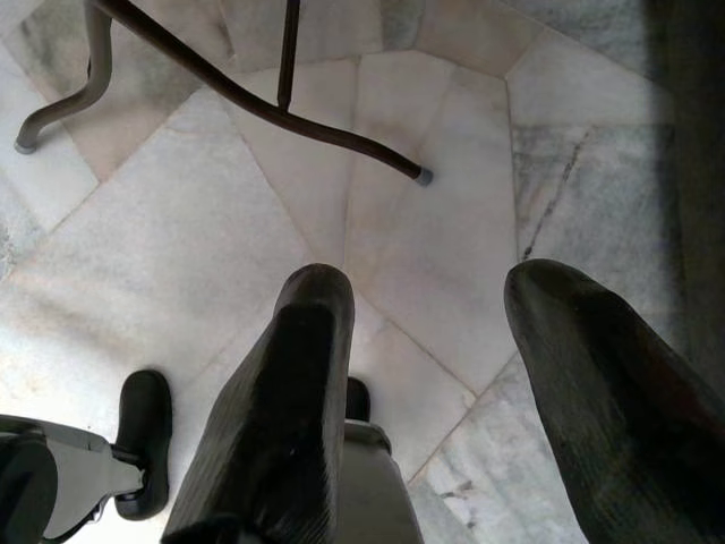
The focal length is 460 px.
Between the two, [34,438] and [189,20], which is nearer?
[34,438]

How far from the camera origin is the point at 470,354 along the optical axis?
2.110 ft

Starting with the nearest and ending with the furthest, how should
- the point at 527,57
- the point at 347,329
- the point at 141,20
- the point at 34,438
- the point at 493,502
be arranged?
the point at 347,329
the point at 34,438
the point at 141,20
the point at 493,502
the point at 527,57

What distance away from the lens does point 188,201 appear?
684 mm

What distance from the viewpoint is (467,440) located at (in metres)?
0.628

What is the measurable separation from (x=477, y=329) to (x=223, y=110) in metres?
0.504

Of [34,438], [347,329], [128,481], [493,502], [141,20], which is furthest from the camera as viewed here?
[493,502]

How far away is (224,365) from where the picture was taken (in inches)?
25.31

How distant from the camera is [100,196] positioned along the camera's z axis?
2.264 ft

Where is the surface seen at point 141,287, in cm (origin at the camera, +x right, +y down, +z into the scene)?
(-32.5, 2.8, 66.5)

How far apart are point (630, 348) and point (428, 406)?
599 millimetres

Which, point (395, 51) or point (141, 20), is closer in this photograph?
point (141, 20)

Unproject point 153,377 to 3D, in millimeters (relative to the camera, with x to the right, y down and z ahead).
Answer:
(-291, 151, 628)

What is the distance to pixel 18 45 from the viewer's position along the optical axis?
0.735m

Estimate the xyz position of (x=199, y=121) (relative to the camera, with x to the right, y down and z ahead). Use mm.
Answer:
(-254, -225, 704)

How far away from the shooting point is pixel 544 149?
0.692m

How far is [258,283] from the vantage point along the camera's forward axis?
0.661 m

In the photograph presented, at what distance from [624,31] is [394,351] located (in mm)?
624

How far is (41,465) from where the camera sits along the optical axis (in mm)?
339

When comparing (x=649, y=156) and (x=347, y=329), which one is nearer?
(x=347, y=329)

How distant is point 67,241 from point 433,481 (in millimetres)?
633

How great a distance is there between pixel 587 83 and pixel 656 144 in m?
0.140

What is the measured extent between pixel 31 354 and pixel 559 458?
0.776m
